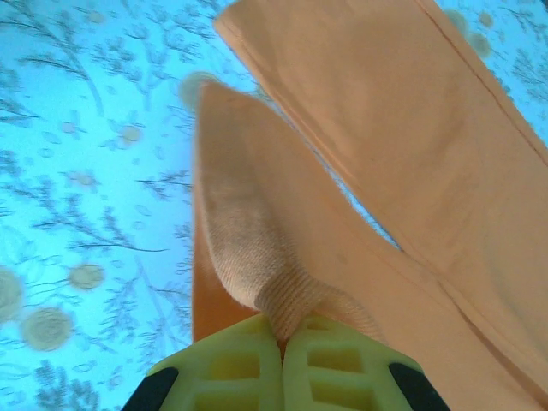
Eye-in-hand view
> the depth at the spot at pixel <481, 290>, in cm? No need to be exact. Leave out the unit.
33
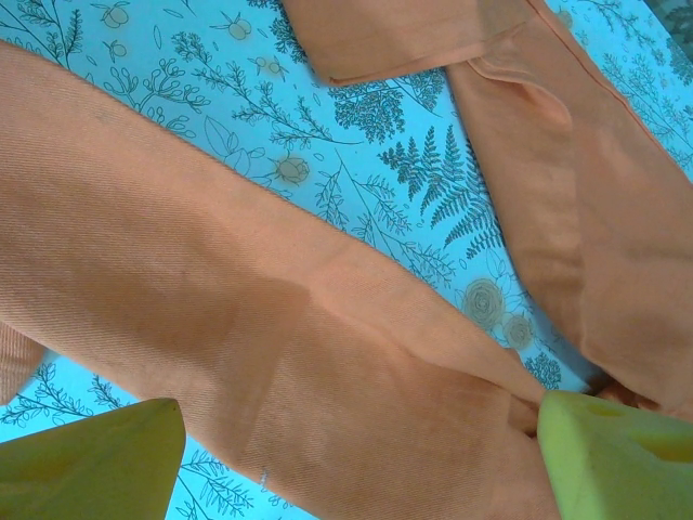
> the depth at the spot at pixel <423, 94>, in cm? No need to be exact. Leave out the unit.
31
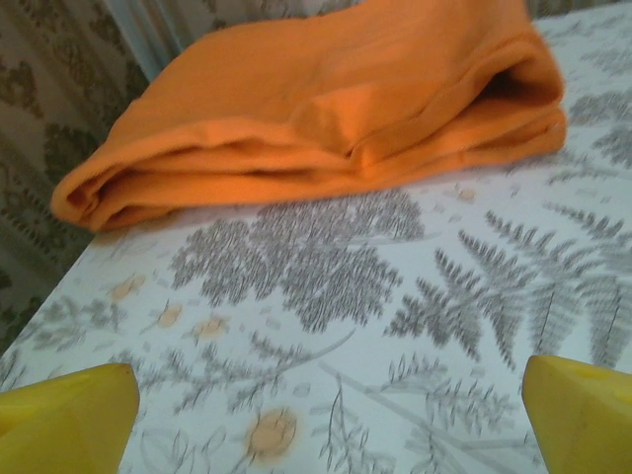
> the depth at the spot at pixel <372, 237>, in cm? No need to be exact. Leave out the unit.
22
